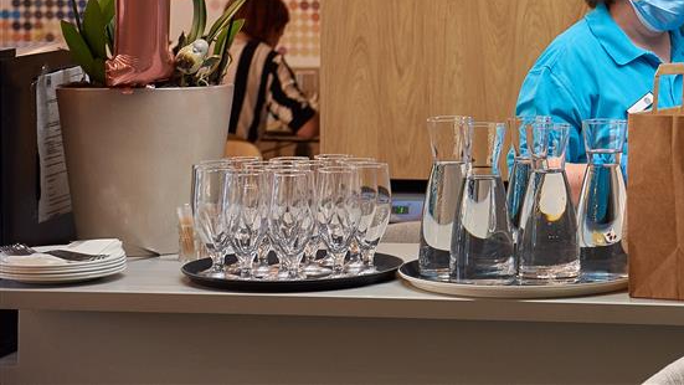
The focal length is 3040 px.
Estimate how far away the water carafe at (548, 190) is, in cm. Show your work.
Opposite edges: (548, 118), (548, 281)
Real size ≈ 28.0 cm
Size in pixels = 281 - 118 = 163 px
Depth = focal length * real size / size in pixels = 3040 * 28.0 / 163 = 522.2 cm
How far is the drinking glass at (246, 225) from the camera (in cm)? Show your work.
Opposite edges: (250, 162), (247, 275)
Real size ≈ 19.6 cm
Size in pixels = sqrt((250 - 247)^2 + (275 - 162)^2) = 113 px
Depth = focal length * real size / size in pixels = 3040 * 19.6 / 113 = 527.3 cm
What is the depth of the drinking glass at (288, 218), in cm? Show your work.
Opposite edges: (292, 163), (292, 275)
Real size ≈ 19.5 cm
Size in pixels = 275 - 163 = 112 px
Depth = focal length * real size / size in pixels = 3040 * 19.5 / 112 = 529.3 cm
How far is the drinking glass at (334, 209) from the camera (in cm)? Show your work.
Opposite edges: (336, 159), (339, 273)
Real size ≈ 19.9 cm
Size in pixels = sqrt((339 - 336)^2 + (273 - 159)^2) = 114 px
Depth = focal length * real size / size in pixels = 3040 * 19.9 / 114 = 530.7 cm
